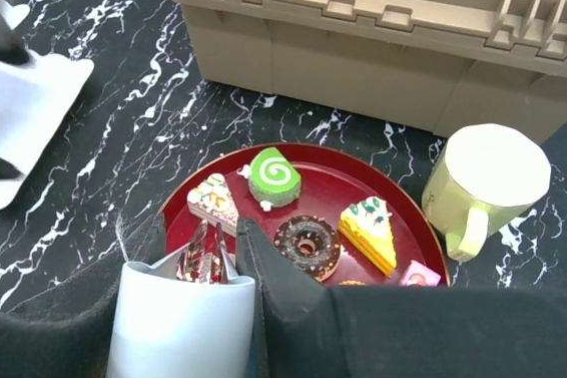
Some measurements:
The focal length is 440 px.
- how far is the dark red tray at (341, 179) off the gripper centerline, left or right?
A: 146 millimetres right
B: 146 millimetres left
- A
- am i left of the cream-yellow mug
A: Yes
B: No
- A
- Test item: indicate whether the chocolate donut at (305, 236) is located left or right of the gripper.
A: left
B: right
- B
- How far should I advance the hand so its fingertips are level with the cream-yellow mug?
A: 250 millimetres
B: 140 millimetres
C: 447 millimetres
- B
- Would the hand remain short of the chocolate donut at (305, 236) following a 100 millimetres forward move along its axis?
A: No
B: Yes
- B
